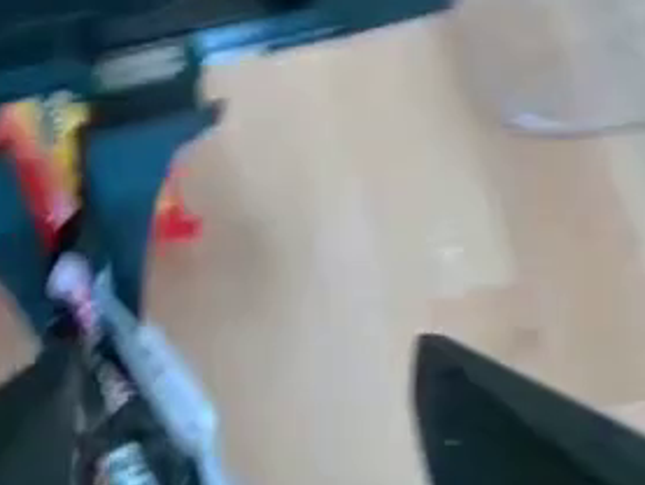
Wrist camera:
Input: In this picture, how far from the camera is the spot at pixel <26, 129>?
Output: 23 cm.
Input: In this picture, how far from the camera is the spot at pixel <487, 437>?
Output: 9 cm.
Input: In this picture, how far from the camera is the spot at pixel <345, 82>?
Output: 30 cm.
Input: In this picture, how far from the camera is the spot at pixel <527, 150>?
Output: 30 cm.
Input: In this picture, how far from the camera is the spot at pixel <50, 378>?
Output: 9 cm.
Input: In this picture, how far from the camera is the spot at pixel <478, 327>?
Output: 27 cm.
